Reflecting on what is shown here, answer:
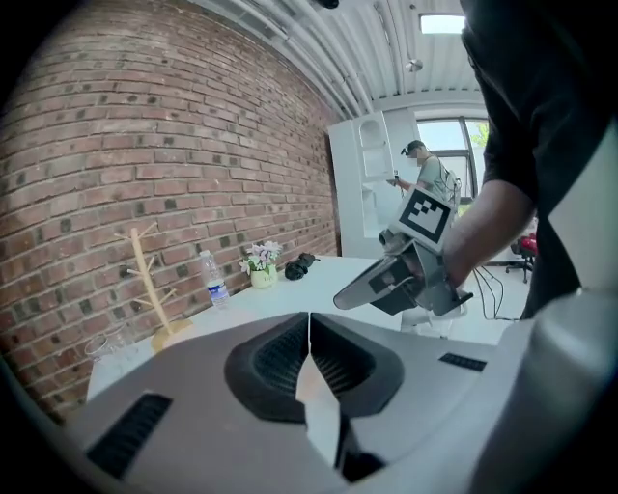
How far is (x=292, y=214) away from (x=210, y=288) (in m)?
0.657

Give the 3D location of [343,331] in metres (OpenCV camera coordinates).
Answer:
(0.021, 0.052, 0.079)

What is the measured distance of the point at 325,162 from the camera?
1356 mm

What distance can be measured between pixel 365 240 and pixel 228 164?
4.195ft

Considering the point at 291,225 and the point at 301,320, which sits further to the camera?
the point at 291,225

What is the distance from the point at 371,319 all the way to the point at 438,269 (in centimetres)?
29.7

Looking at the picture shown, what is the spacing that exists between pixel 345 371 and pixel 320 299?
0.448 meters

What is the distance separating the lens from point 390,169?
108.2 centimetres

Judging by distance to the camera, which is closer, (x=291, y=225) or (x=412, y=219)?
(x=412, y=219)

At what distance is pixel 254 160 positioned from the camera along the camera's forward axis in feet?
2.194

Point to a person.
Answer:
[430, 178]

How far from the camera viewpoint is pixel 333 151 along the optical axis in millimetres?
1303

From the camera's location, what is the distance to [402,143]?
1.870 metres

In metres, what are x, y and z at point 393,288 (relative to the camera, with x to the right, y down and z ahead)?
(0.104, 0.055, 0.160)

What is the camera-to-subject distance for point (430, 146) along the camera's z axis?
5.950ft

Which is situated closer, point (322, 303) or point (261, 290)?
point (322, 303)

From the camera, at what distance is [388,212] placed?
79.49 inches

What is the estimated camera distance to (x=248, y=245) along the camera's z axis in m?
0.665
